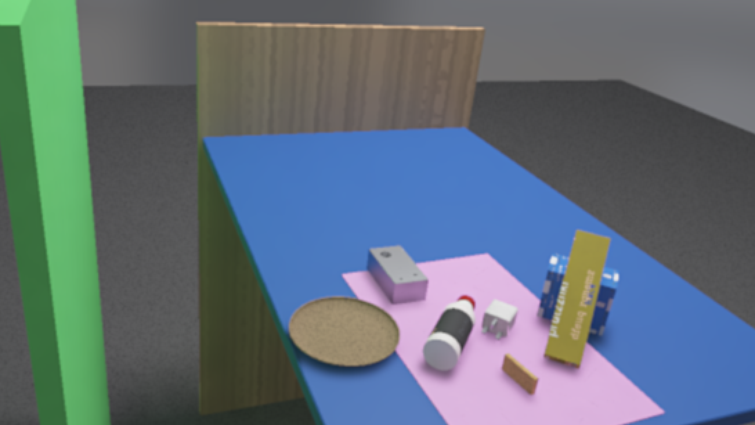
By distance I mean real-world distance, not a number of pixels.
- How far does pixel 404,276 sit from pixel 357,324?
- 12.1 centimeters
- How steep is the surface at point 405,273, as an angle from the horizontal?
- 0°
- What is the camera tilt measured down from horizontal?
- 26°
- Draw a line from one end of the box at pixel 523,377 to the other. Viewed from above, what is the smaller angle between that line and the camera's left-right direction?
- 57°
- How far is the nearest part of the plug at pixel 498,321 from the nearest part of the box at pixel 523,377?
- 5.6 centimeters
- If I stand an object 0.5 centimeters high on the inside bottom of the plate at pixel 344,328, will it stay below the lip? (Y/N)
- Y
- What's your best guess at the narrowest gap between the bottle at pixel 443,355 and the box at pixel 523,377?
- 5.5 centimeters
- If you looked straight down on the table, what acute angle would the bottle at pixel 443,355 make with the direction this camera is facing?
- 19°
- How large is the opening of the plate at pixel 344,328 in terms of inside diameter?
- 15.9 centimeters
